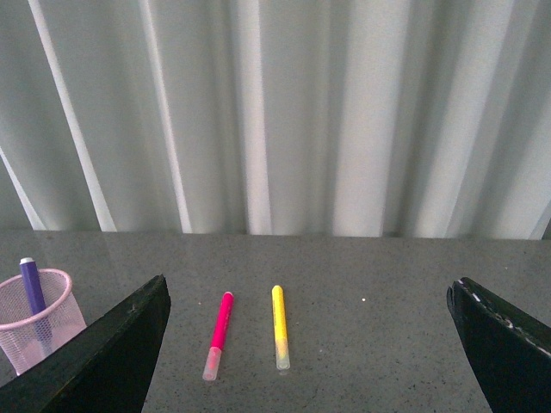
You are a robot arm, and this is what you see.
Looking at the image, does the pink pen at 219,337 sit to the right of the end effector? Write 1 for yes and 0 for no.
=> 0
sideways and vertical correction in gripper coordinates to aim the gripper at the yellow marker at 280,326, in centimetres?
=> It's 0.3 cm left and 28.4 cm down in the gripper's frame.
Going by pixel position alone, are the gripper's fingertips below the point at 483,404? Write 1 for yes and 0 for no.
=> 0.
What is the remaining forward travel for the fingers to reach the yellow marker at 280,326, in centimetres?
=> 23.4 cm or so.
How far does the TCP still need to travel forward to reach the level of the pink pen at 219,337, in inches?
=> Approx. 8.5 in.
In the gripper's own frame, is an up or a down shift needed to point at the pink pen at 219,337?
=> To aim directly at the pink pen at 219,337, the end effector must shift, in its own frame, down.
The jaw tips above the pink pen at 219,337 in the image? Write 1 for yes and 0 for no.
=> 1.
